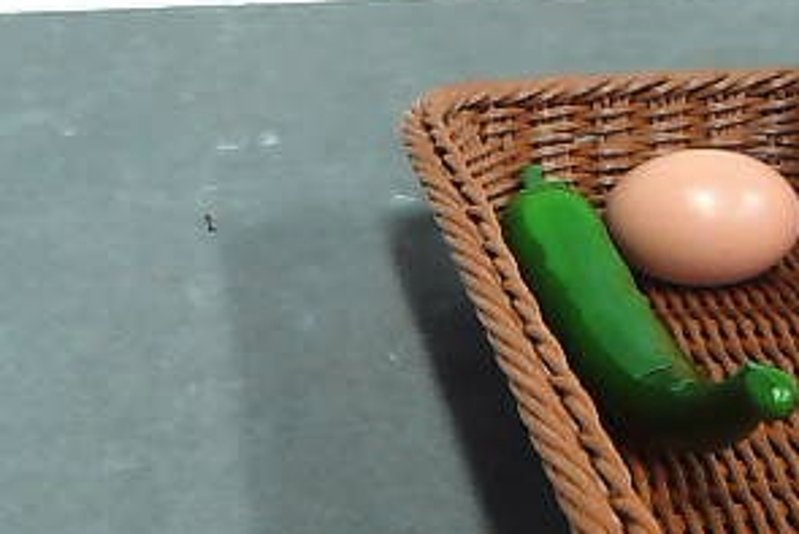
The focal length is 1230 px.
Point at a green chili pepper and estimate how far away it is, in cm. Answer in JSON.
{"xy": [656, 399], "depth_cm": 30.8}
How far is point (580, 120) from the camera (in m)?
0.419
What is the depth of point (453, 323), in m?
0.408
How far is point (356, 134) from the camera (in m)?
0.546
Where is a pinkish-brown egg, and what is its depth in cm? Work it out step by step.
Location: (705, 218)
Edges: (702, 150), (702, 285)
Size in pixels = 285 - 150 = 135 px
Actual size ~ 4.3 cm
Distance = focal length * actual size / size in pixels = 1230 * 4.3 / 135 = 39.2 cm
